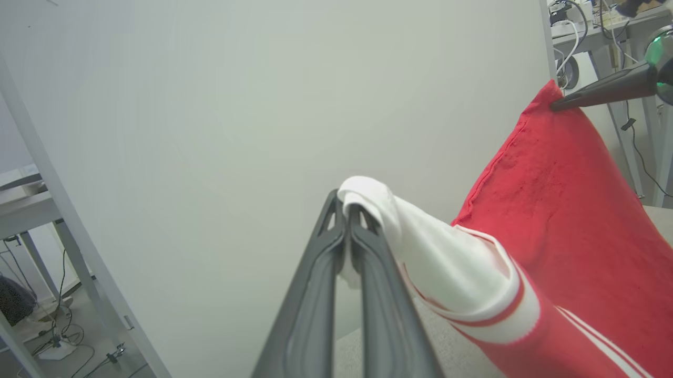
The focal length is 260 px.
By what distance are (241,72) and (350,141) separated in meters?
0.264

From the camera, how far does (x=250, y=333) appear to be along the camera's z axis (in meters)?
0.592

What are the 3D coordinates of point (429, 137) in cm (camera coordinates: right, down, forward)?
(22.8, -10.5, 62.6)

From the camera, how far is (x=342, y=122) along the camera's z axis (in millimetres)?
568

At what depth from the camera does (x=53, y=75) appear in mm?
434

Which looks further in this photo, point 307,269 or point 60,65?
point 60,65

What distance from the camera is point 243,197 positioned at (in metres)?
0.543

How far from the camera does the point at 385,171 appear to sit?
612mm

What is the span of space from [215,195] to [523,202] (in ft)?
1.698

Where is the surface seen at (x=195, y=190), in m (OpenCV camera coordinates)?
(-0.286, 0.020, 0.518)

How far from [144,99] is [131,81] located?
39 millimetres

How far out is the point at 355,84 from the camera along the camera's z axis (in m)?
0.562

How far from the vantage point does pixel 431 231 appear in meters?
0.114

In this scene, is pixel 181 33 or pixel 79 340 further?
pixel 79 340

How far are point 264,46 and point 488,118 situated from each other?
571mm

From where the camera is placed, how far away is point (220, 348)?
581 millimetres

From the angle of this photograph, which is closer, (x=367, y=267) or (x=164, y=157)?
(x=367, y=267)

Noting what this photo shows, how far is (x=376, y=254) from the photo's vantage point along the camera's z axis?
7.4 cm

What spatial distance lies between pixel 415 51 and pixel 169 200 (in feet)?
2.041

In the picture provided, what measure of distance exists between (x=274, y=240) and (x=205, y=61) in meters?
0.392

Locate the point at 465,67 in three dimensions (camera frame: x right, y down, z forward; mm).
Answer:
(316, -277, 619)

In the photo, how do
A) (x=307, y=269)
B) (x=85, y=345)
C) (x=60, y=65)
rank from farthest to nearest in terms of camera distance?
1. (x=85, y=345)
2. (x=60, y=65)
3. (x=307, y=269)

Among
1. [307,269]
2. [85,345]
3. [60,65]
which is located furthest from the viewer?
[85,345]
